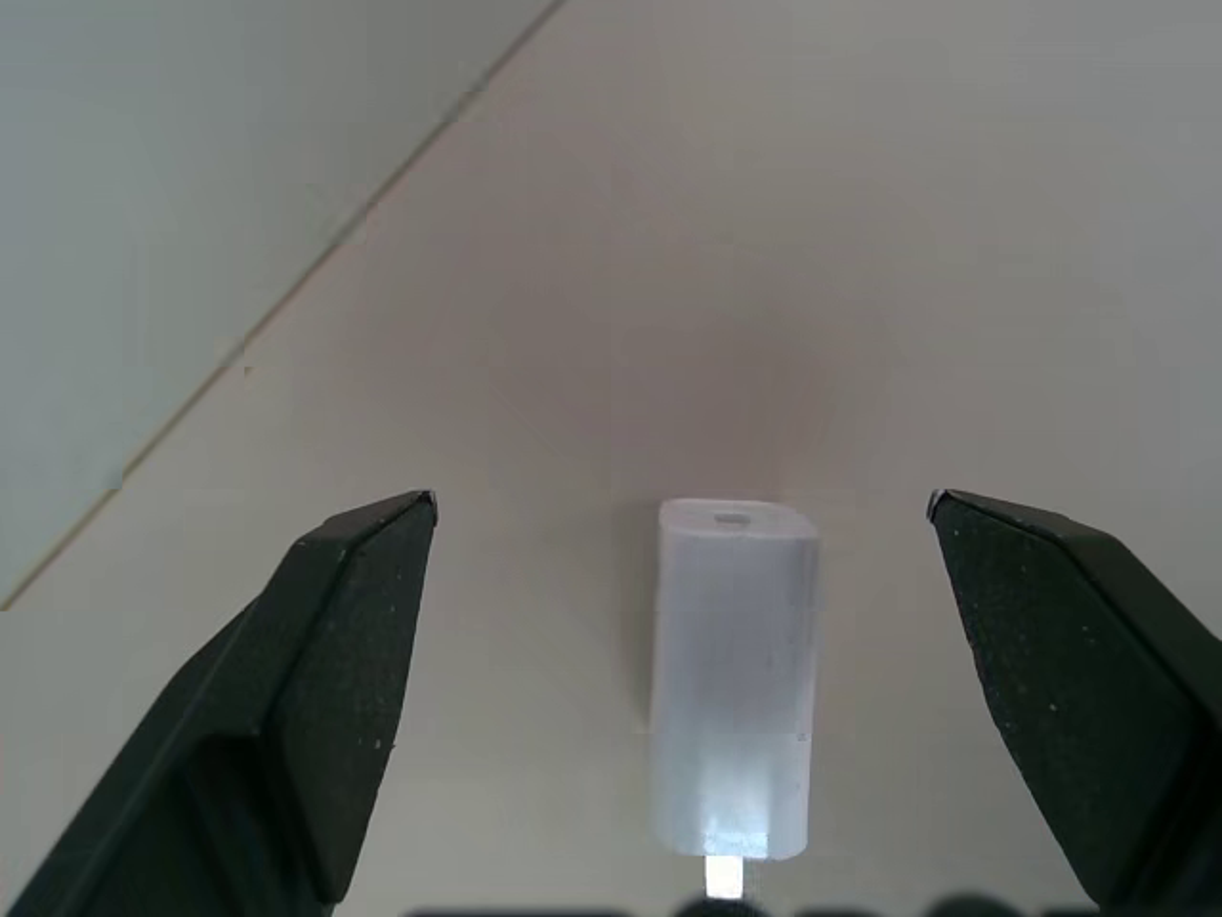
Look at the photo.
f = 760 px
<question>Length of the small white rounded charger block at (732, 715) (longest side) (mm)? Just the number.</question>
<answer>55</answer>
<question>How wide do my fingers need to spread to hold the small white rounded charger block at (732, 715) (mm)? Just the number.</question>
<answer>24</answer>
